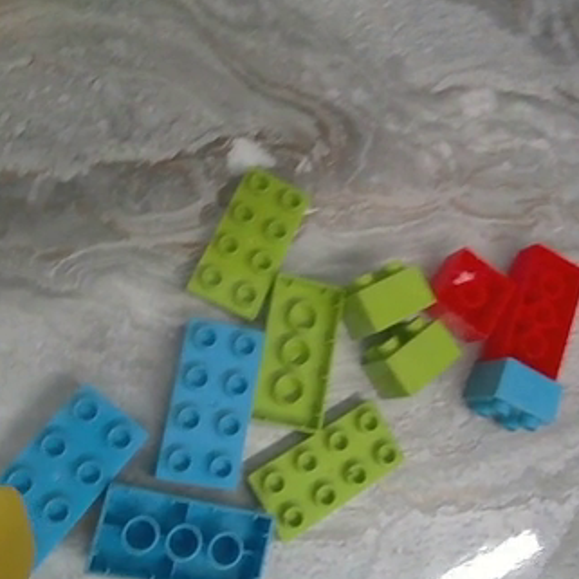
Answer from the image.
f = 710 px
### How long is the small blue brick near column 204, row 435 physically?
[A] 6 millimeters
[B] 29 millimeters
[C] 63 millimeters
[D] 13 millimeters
[C] 63 millimeters

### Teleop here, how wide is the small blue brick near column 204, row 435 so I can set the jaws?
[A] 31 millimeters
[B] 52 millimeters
[A] 31 millimeters

